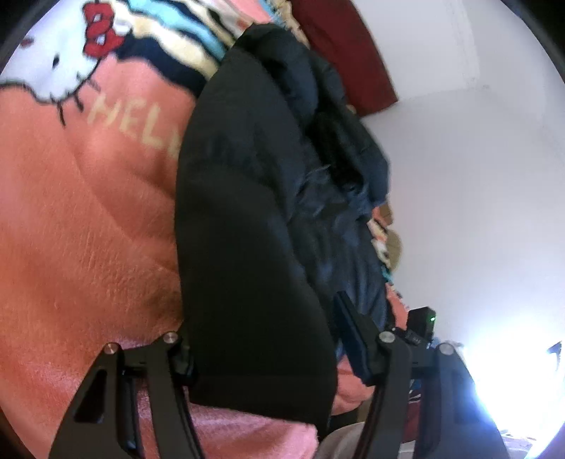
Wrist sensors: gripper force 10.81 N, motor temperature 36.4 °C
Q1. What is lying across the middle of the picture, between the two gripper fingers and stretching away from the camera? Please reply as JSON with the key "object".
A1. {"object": "a piece of black cloth"}

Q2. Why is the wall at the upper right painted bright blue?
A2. The wall at the upper right isn't bright blue; it looks pale grey or white.

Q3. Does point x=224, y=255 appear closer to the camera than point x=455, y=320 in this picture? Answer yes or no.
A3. Yes.

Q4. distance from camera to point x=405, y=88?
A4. 139.8 centimeters.

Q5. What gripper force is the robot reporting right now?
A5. 10.81 N

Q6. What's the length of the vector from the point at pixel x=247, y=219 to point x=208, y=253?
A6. 2.2 centimeters.

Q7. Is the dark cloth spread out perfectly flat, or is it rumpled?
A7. It is rumpled, with folds and bunched-up parts toward its far end.

